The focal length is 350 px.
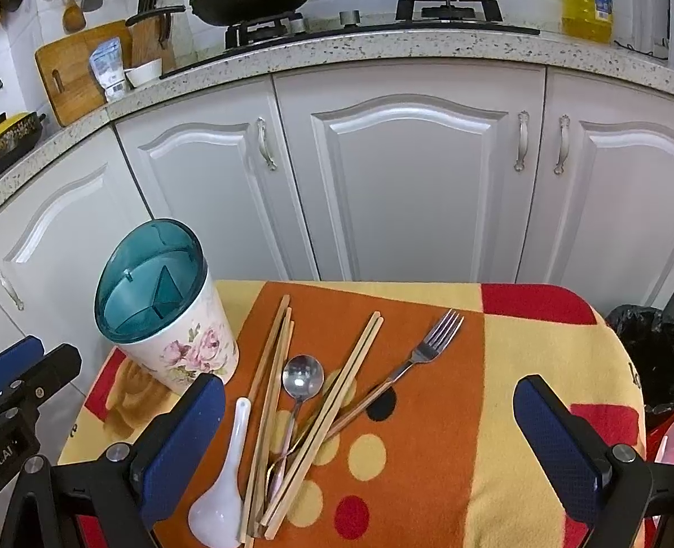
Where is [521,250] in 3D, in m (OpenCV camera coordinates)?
(0.365, -0.047, 0.620)

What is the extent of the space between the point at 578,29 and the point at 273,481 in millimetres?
1110

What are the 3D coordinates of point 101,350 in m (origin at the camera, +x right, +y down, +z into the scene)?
(-0.576, 0.180, 0.688)

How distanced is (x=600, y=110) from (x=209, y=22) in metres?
0.874

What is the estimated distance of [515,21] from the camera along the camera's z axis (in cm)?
70.9

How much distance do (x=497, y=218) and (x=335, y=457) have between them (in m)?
0.515

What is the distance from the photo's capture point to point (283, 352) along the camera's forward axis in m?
0.338

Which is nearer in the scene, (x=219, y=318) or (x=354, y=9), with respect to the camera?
(x=219, y=318)

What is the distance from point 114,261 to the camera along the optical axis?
294mm

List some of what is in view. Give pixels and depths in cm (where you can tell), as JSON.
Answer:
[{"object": "white ceramic spoon", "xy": [221, 483], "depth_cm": 24.7}, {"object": "metal spoon", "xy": [302, 379], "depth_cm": 30.0}, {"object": "black-lined bin", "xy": [659, 359]}, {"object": "white floral utensil holder", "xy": [179, 336], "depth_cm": 25.7}, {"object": "fork", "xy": [424, 347], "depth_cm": 32.0}]

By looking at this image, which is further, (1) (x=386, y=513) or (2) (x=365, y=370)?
(2) (x=365, y=370)

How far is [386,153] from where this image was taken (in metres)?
0.569

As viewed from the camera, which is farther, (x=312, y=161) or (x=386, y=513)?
(x=312, y=161)

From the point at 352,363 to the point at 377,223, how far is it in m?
0.407

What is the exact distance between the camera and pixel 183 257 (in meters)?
0.319

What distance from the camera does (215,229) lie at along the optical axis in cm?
81.3

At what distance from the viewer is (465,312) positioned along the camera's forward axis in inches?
13.58

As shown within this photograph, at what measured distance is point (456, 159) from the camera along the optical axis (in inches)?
21.24
